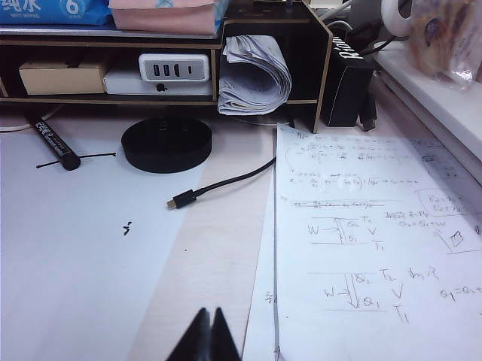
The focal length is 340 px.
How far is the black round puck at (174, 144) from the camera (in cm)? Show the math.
Physical size ~ 9.6 cm
Endpoints: (122, 144), (211, 144)
Size in the image = 211 - 122 = 89 px
Distance = focal length * physical size / size in the image = 340 * 9.6 / 89 = 36.7 cm
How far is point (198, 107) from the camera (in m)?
0.492
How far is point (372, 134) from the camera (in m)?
0.446
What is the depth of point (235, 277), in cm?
25.5
